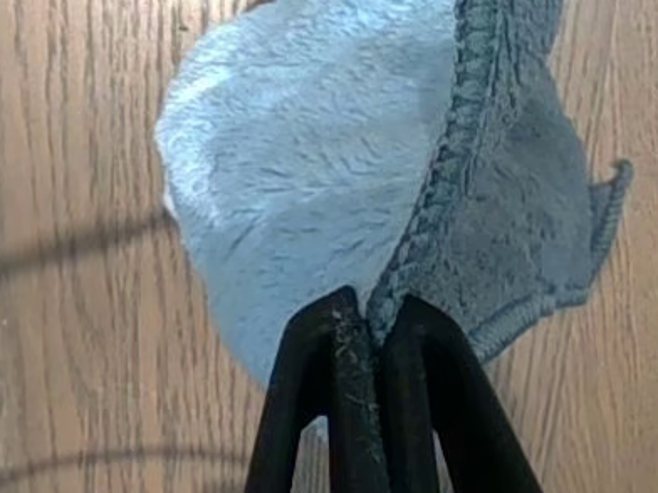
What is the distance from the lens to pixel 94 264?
0.483 meters

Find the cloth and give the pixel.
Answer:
(375, 134)

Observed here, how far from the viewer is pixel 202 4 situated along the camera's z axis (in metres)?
0.452

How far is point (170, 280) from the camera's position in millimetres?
485

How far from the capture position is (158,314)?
1.607 feet

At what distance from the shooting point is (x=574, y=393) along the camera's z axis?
0.504 m

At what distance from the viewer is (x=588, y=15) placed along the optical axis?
45.7 cm
